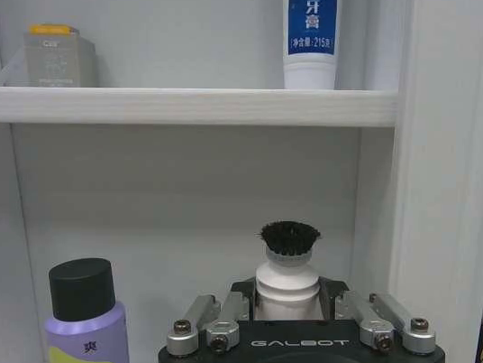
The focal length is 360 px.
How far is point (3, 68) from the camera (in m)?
0.253
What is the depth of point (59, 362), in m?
0.201
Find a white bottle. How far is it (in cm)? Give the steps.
Location: (311, 8)
Endpoints: (284, 37), (338, 37)
Size in pixels = 338 - 284 = 54 px
Physical size ≈ 3.2 cm
Depth = focal length · physical size / size in pixels = 360 · 3.2 / 54 = 21.3 cm
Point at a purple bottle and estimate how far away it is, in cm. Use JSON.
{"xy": [86, 327], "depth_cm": 20.1}
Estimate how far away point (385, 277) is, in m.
0.182
